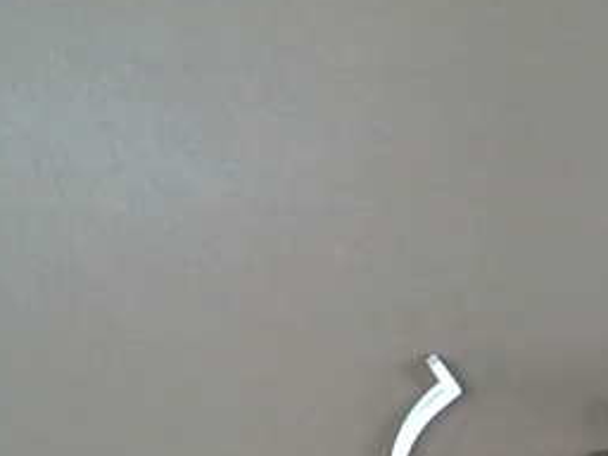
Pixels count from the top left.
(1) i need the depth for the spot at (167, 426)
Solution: approx. 23.8 inches
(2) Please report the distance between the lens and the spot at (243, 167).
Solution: approx. 23.7 inches
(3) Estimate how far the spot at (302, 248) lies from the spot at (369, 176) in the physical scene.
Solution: approx. 2.4 inches
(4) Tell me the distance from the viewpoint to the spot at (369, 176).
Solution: approx. 23.5 inches
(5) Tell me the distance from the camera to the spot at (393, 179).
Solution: approx. 23.4 inches
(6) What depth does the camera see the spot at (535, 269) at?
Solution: approx. 23.1 inches
